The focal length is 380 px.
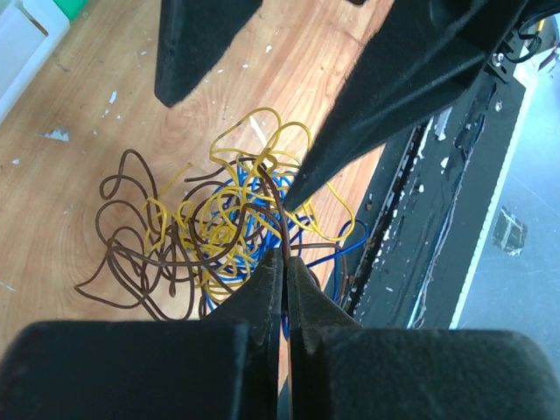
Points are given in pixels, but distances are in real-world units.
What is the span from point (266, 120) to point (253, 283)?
21.5cm

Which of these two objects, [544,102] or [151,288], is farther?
[544,102]

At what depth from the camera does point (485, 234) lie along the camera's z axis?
41.0 cm

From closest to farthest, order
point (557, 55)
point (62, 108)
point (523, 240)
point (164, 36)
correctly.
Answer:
point (164, 36)
point (62, 108)
point (523, 240)
point (557, 55)

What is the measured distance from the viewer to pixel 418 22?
8.5cm

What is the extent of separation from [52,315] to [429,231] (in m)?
0.33

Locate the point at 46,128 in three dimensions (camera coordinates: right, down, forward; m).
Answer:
(-0.144, -0.051, 0.235)

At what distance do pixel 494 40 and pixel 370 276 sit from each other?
0.858ft

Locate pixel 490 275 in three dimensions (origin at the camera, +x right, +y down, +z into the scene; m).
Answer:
(0.234, 0.072, 0.413)

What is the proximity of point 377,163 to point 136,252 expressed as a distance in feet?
0.73

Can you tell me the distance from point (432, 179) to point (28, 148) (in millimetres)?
343

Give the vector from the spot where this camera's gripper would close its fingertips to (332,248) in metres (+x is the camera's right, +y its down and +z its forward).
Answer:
(0.043, 0.014, 0.176)

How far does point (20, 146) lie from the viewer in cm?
22.9

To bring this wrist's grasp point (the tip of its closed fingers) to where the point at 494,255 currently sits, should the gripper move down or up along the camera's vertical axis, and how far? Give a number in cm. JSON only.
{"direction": "down", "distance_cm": 3.0}

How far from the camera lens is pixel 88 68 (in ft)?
0.81

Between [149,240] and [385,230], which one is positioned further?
[385,230]

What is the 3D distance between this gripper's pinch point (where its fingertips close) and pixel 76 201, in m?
0.16

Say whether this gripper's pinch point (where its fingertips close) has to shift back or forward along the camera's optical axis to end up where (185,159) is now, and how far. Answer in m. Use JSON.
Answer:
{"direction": "forward", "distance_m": 0.123}

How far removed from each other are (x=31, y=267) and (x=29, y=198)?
0.04m

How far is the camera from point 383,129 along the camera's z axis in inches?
5.27

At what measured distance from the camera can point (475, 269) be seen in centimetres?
40.2

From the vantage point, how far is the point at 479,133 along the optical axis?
409mm

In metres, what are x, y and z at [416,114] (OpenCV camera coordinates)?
(0.048, -0.034, 0.133)

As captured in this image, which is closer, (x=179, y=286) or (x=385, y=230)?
(x=179, y=286)

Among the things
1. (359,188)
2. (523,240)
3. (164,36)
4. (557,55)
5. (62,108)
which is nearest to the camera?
(164,36)

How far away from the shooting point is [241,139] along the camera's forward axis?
291 mm

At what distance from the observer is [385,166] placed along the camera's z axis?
0.36 meters
